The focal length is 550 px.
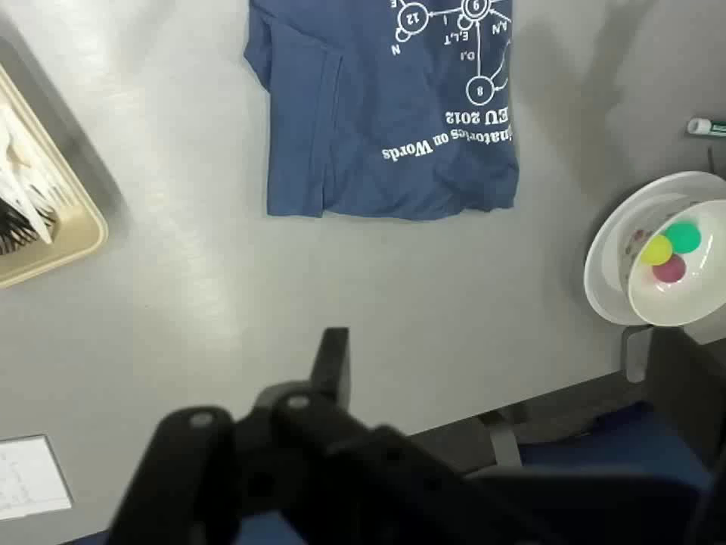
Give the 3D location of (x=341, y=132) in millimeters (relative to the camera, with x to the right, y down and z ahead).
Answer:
(-21, -142, 562)

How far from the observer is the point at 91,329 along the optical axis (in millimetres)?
641

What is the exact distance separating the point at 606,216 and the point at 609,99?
0.148 metres

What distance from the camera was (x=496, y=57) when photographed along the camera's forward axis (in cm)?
52.3

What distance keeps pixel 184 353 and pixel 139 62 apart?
1.087 ft

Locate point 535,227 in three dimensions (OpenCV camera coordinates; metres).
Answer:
(0.213, -0.055, 0.675)

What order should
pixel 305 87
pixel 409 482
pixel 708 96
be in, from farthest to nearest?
pixel 708 96
pixel 305 87
pixel 409 482

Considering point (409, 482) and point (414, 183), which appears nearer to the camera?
point (409, 482)

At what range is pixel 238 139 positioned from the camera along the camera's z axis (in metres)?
0.569

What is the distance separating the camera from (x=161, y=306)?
2.109ft

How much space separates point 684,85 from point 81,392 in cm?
78.9

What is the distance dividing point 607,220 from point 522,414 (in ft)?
1.127

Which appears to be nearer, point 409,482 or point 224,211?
point 409,482

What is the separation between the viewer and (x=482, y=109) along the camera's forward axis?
548 mm

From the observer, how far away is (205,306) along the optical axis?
25.68 inches

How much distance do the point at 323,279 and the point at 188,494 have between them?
572 millimetres

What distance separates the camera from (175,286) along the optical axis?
0.633 m

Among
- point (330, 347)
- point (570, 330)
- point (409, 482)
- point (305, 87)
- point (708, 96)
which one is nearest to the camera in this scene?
point (409, 482)

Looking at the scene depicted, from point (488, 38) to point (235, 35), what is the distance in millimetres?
234

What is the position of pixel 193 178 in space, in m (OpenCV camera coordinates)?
(-0.173, -0.097, 0.579)

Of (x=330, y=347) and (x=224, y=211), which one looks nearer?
(x=330, y=347)

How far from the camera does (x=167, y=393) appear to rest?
703 mm

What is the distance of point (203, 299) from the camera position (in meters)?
0.648
